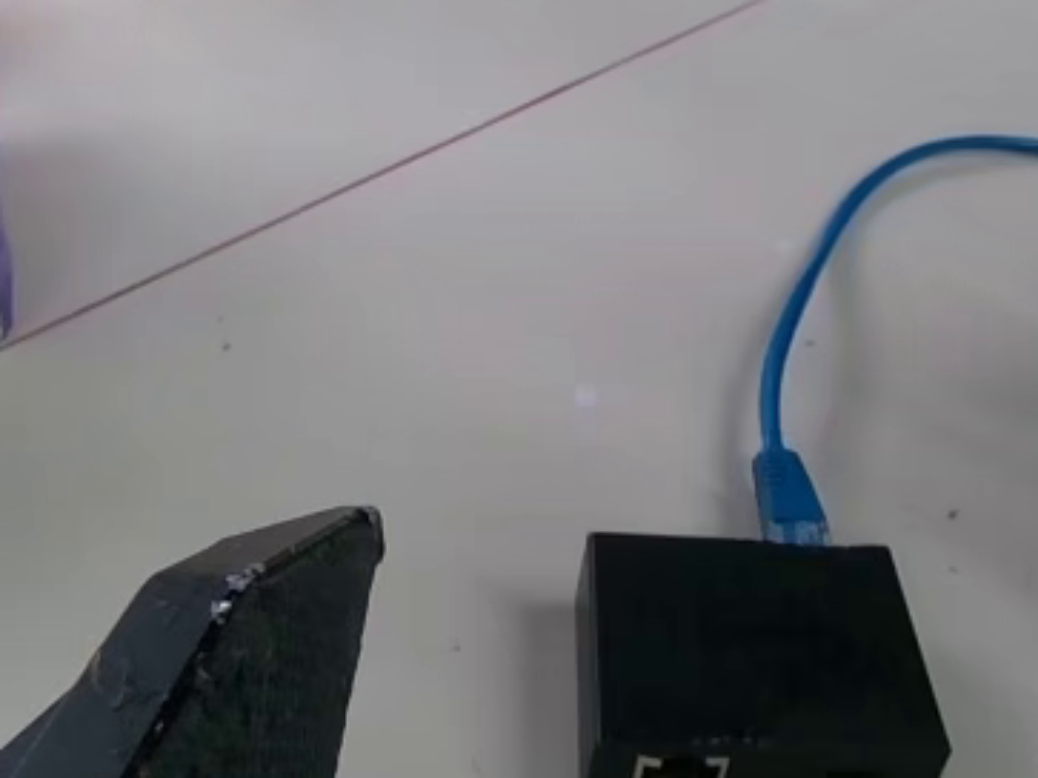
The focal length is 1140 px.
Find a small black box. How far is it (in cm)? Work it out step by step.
Location: (753, 673)
Endpoints: (579, 673), (925, 673)
Apparent size = 925 - 579 = 346 px
Physical size ≈ 5.2 cm
Distance from the camera = focal length · physical size / apparent size = 1140 · 5.2 / 346 = 17.1 cm
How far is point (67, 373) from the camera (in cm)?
21.4
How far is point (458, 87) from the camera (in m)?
0.33
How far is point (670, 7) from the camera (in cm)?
40.1
